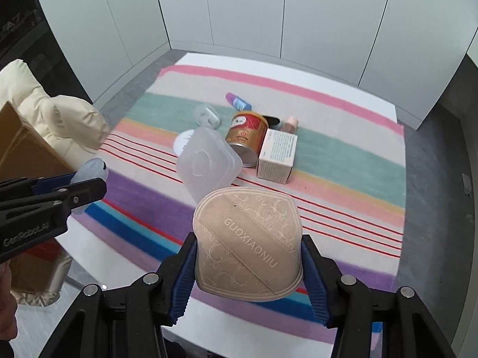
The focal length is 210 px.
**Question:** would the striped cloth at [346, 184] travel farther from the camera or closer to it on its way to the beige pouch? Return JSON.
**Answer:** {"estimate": "closer"}

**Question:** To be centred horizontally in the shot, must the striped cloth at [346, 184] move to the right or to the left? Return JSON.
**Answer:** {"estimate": "left"}

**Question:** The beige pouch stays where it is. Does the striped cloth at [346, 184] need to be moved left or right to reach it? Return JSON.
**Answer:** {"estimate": "left"}

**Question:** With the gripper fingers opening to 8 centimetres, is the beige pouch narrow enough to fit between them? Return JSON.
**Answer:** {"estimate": true}

